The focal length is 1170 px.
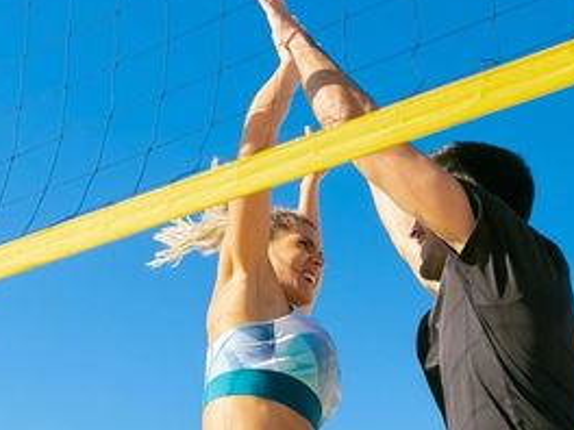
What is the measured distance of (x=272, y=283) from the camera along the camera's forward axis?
2.83m

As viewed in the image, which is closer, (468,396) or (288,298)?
(468,396)

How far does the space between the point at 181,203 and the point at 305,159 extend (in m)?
0.46

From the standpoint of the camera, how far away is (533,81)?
2.55 m

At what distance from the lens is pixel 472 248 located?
1912mm

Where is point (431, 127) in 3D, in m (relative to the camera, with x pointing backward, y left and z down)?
(-2.61, -0.32, -0.19)

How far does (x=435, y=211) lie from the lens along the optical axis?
1.90 m

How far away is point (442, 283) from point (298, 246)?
0.94 metres

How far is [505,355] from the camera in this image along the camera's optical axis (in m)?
1.89

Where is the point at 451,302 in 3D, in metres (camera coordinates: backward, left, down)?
(-2.07, -0.29, 0.16)

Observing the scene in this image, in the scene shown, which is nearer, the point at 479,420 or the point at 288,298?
the point at 479,420

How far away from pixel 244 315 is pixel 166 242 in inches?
36.0

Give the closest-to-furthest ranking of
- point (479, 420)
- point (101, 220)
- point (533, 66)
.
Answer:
point (479, 420), point (533, 66), point (101, 220)

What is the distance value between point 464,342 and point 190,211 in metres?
1.18

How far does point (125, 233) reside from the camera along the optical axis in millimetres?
3224

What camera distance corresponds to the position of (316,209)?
362cm

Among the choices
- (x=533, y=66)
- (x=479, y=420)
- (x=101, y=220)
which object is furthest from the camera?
(x=101, y=220)

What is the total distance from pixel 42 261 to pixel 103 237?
28 cm

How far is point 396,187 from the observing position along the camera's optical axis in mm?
1952

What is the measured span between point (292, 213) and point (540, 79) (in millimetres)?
836

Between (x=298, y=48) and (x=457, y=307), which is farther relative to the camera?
(x=298, y=48)

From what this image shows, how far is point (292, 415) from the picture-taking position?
2512 mm

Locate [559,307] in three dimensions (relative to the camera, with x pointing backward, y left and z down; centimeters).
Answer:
(-194, -45, 15)
